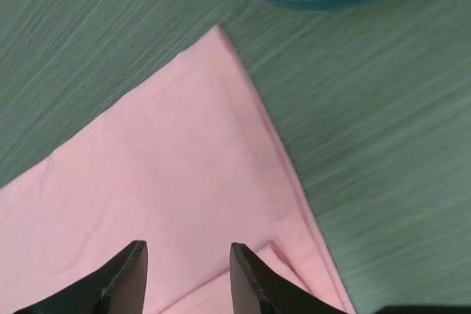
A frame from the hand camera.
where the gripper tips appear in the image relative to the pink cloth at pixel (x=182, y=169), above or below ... Below.
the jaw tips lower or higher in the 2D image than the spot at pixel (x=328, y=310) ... Higher.
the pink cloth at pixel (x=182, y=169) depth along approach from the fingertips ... 0.13 meters.
